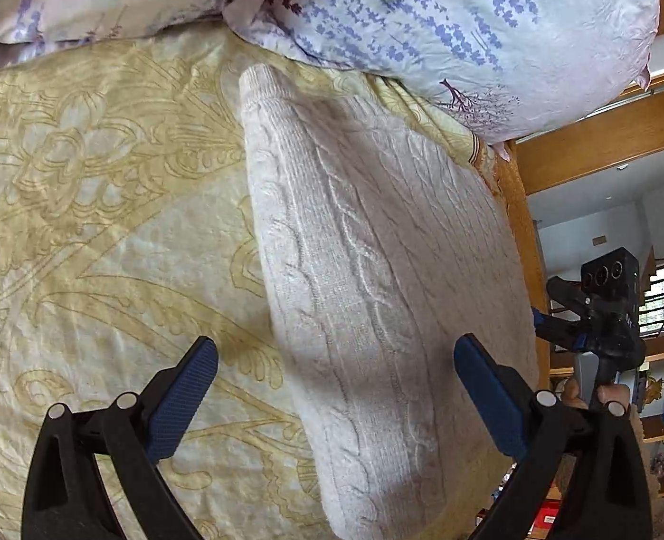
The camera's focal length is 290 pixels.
### Is the surface at (377, 51) further away from the camera than the surface at (282, 184)?
yes

### Ranking the surface at (205, 45) and the surface at (131, 377) by distance from the camera, which comes out farther?
the surface at (205, 45)

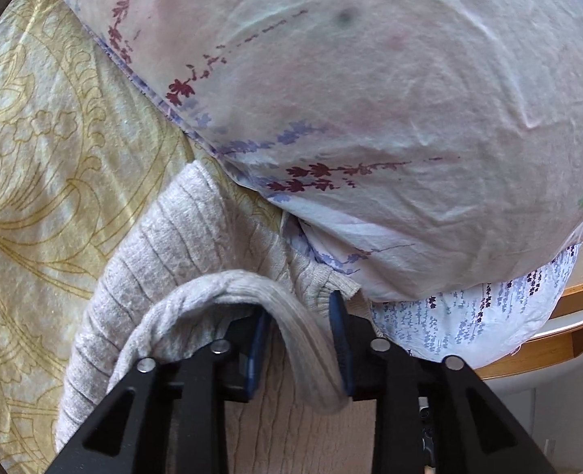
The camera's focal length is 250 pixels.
### Is the surface at (172, 124) further away from the camera than the surface at (241, 378)?
yes

### Ranking the surface at (482, 317) and the surface at (314, 117) by distance from the camera, which comes out farther?
the surface at (482, 317)

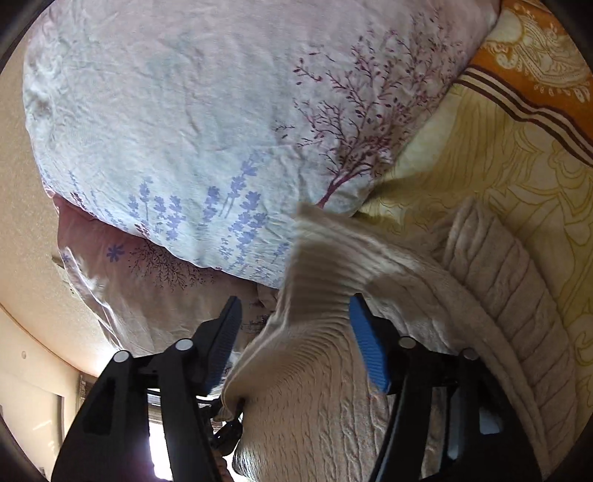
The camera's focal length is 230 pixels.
### Is the surface at (397, 217) further away from the camera than the surface at (395, 109)?
yes

### Ranking the surface at (263, 158) and the surface at (178, 79) by distance from the camera, which comes out farther?
the surface at (263, 158)

